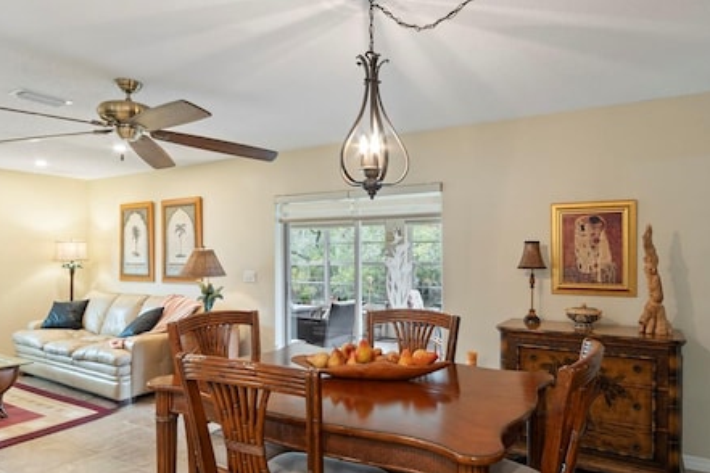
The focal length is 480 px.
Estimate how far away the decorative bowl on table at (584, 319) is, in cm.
312.1
